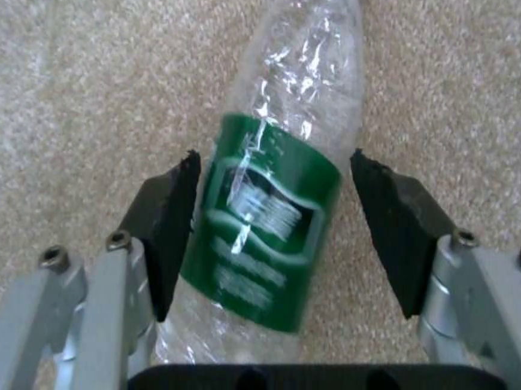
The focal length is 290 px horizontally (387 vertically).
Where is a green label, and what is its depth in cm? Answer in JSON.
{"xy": [271, 188], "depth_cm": 12.5}
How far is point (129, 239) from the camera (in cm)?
8.0
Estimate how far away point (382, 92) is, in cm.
17.8
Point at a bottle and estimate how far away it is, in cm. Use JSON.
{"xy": [307, 46], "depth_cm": 13.1}
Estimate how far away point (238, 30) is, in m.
0.18
